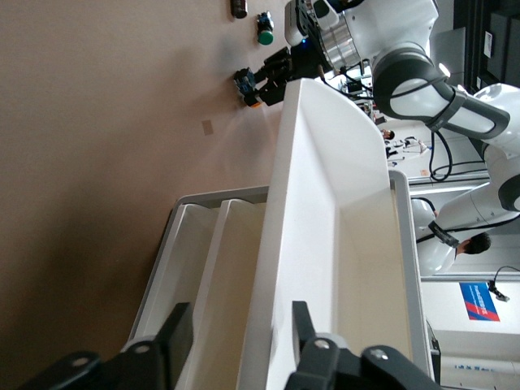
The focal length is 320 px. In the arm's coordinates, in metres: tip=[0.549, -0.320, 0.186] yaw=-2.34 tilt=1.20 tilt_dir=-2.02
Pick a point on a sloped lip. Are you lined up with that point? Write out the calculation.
Sloped lip: pixel (269, 269)
Going straight down, the gripper lands at: (14, 305)
Gap right in the picture ≈ -0.007 m (measured in the arm's xy plane; from this camera angle, the point appears right of the landing spot)
Gap up in the picture ≈ 0.024 m
Picture right, in the arm's axes = (cos(yaw), sin(yaw)) = (cos(-2.34), sin(-2.34)) = (-0.696, -0.718)
Picture up, in the arm's axes = (-sin(yaw), cos(yaw)) = (0.718, -0.696)
Move = gap right × picture right + gap up × picture up = -0.007 × (-0.696, -0.718) + 0.024 × (0.718, -0.696) = (0.022, -0.012) m
Target = tip + move = (0.549, -0.320) + (0.022, -0.012) = (0.571, -0.332) m
Length of the move = √(0.022² + (-0.012)²) = 0.025 m
Lined up (within 0.02 m)? 0.025 ≥ 0.02, so no
